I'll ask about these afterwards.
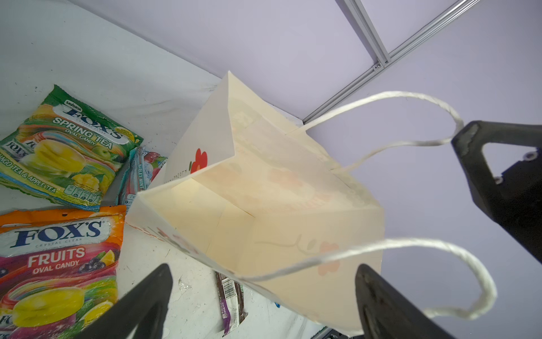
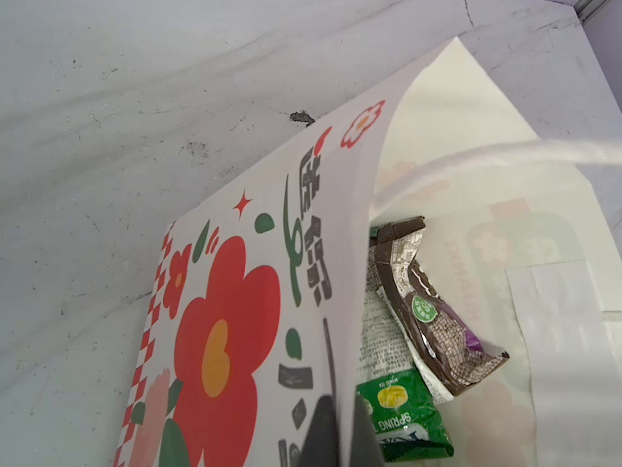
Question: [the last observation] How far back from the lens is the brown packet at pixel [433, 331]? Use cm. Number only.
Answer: 22.0

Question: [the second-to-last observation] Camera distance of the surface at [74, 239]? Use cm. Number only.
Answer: 23.5

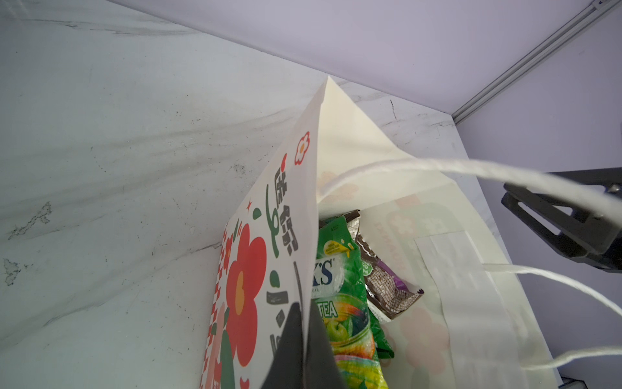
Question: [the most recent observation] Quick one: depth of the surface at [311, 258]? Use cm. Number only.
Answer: 8.4

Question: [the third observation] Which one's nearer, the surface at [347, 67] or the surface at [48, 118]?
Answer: surface at [48, 118]

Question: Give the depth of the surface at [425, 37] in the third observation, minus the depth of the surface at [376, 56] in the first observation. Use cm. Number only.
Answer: -13.7

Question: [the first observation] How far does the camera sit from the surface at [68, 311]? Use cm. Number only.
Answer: 20.9

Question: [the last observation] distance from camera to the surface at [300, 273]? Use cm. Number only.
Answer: 8.8

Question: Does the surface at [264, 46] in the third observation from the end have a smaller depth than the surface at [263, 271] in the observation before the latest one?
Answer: No

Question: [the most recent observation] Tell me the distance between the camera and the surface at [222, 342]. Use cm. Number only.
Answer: 19.4

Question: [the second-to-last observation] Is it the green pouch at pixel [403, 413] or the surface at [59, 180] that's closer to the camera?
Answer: green pouch at pixel [403, 413]

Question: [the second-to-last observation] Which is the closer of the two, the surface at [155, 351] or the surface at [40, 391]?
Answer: surface at [155, 351]

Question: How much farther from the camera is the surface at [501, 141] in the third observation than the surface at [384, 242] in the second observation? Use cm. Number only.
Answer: 43.8

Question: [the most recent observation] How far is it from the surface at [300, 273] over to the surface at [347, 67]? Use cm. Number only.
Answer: 63.8

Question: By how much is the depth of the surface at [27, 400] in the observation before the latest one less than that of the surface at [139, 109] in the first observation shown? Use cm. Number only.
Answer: 9.1

